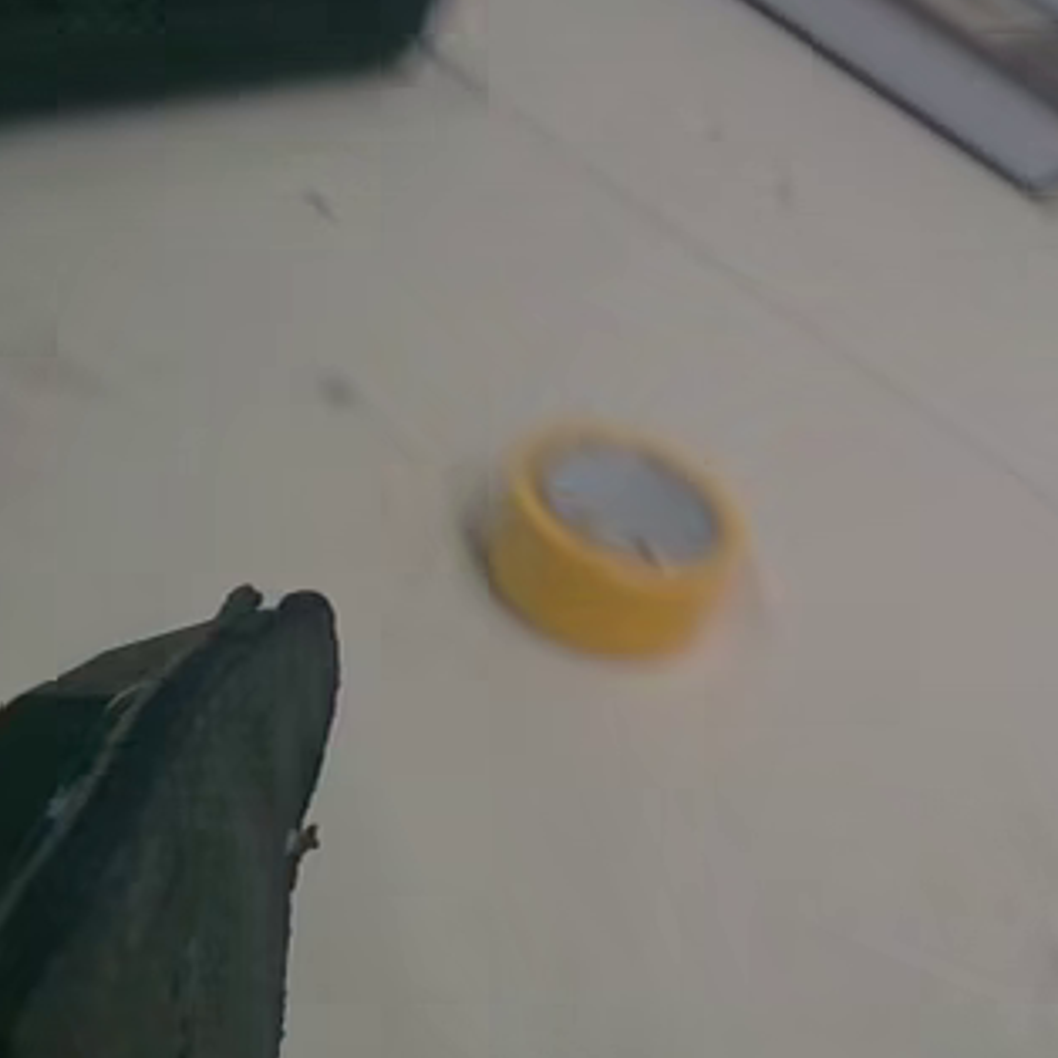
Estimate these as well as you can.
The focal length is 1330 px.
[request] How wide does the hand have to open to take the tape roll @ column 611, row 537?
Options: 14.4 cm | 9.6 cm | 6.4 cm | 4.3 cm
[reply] 4.3 cm
